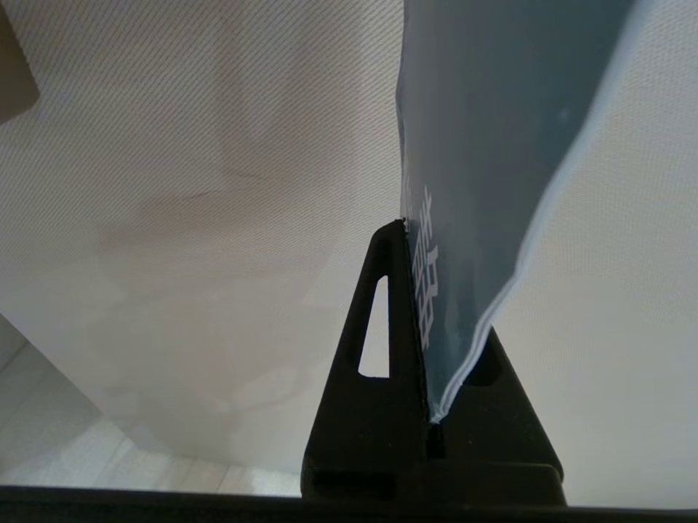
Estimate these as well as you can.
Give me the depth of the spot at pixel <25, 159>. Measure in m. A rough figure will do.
approx. 0.21 m

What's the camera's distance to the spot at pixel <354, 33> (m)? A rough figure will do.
approx. 0.14 m

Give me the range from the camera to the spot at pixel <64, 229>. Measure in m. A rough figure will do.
approx. 0.25 m

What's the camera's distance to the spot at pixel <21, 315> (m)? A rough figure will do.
approx. 0.36 m

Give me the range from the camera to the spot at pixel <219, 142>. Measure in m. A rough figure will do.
approx. 0.18 m

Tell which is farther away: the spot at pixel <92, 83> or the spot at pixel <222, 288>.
the spot at pixel <222, 288>

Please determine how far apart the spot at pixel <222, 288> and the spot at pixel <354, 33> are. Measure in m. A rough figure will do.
approx. 0.18 m

